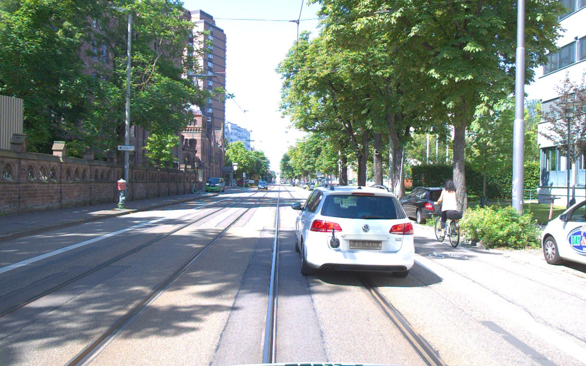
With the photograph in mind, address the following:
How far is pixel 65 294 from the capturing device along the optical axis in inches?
252

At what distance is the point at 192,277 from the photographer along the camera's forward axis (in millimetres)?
7699

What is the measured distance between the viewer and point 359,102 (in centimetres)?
3206

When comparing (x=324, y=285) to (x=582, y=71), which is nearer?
(x=324, y=285)

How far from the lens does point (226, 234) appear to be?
538 inches

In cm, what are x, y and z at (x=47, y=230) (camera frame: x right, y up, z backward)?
(-759, -145, -1492)

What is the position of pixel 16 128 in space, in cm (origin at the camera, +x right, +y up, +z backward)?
(-1204, 210, -2105)

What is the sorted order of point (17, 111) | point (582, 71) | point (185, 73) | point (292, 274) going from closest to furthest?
point (292, 274), point (17, 111), point (582, 71), point (185, 73)

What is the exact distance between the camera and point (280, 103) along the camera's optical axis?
48.2 m

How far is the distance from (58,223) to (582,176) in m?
29.0

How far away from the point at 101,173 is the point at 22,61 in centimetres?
677

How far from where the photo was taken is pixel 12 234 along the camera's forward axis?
1313 cm

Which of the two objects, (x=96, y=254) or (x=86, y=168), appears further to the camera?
(x=86, y=168)

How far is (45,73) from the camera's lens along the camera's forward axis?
23.7 meters

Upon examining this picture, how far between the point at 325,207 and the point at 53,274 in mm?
4396

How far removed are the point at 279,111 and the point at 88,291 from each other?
136ft

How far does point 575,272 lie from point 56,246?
10830 millimetres

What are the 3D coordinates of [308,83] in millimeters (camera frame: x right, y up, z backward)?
(725, 6061, -32438)

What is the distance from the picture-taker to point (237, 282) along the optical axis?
7319 mm

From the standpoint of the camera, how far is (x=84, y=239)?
485 inches

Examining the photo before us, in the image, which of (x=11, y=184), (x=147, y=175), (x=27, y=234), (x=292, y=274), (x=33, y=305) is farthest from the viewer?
(x=147, y=175)

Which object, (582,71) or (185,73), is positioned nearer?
(582,71)

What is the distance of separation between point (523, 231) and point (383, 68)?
12.7 m
